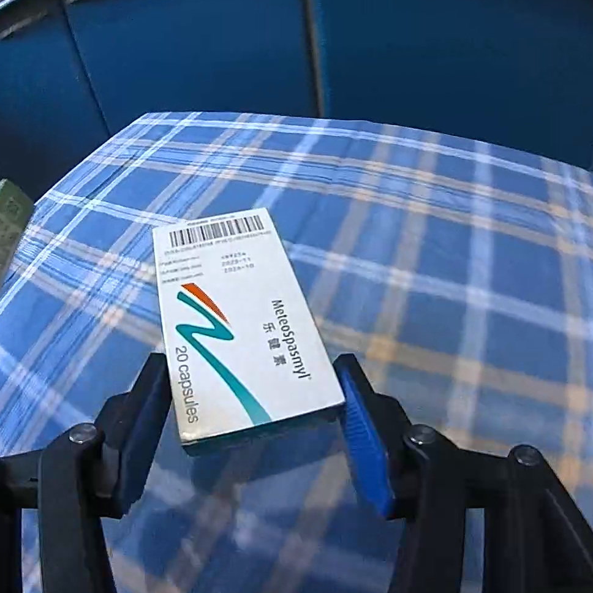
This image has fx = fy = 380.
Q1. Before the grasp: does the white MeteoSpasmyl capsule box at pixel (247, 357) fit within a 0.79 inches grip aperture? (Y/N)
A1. N

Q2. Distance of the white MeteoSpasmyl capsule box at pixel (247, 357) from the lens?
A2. Roughly 4.4 inches from the viewpoint.

